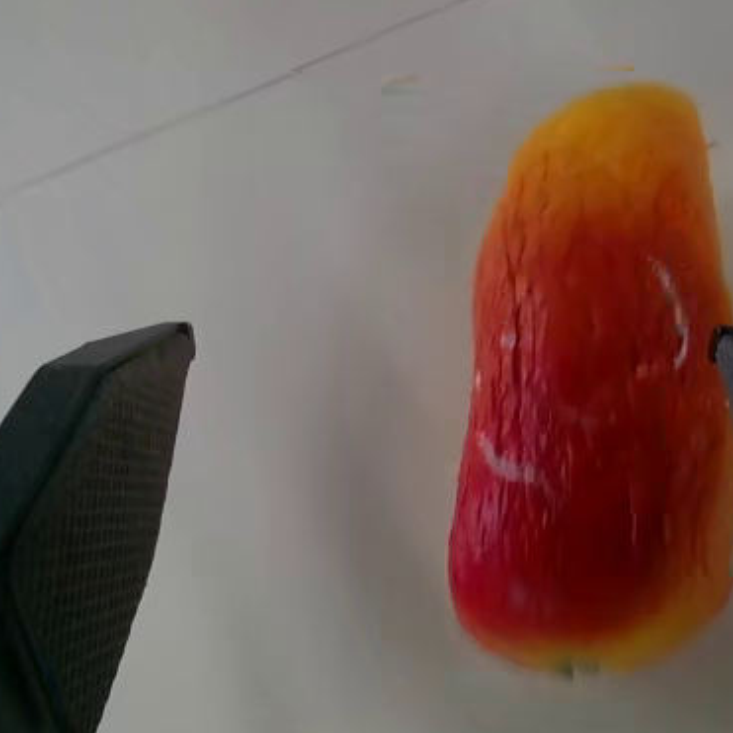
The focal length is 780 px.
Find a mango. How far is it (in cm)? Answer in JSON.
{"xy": [605, 394], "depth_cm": 12.0}
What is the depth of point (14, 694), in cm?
6.3
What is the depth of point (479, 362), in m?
0.14
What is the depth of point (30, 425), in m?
0.07
